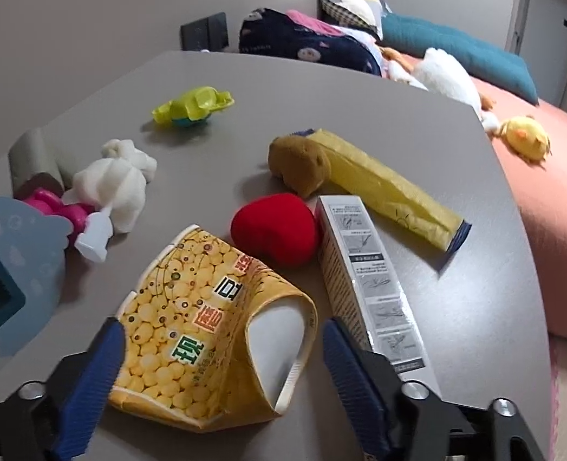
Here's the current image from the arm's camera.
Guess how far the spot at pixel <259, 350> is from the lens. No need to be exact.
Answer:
11 cm
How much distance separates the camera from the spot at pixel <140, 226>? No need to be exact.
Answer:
20 cm
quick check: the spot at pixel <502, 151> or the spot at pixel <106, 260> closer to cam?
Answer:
The spot at pixel <106, 260>
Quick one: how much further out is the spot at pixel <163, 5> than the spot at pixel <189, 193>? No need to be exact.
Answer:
21 cm
